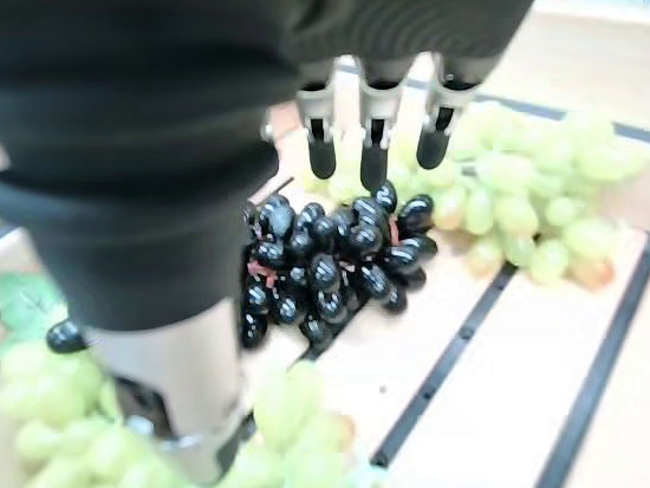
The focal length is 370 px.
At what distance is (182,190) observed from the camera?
53mm

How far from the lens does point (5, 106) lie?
43 mm

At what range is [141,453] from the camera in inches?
6.14

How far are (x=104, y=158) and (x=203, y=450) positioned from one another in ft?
0.20

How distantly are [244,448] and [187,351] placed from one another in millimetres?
108

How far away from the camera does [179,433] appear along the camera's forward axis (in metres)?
0.07

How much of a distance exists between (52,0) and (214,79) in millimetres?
17

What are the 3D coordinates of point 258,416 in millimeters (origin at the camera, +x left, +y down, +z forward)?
(29, 76, 162)

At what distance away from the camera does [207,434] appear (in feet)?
0.25

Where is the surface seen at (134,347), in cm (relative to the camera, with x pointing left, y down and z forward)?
(3.2, 1.8, 6.2)

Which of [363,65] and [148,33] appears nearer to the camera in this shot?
[148,33]

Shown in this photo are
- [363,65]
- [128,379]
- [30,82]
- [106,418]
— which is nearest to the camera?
[30,82]

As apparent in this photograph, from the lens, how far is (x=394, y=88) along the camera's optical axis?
0.466 feet

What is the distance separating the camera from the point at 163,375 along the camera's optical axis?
0.07 meters

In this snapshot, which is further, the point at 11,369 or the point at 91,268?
the point at 11,369

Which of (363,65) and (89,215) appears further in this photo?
(363,65)

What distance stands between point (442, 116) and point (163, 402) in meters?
0.14

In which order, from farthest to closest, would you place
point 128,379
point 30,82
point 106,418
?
point 106,418 → point 128,379 → point 30,82

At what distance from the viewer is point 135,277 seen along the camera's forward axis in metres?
0.06

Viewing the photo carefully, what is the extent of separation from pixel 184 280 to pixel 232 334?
1.9 centimetres

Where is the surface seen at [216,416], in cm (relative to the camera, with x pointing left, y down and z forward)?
(2.2, 3.6, 7.6)

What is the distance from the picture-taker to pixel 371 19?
2.51 inches
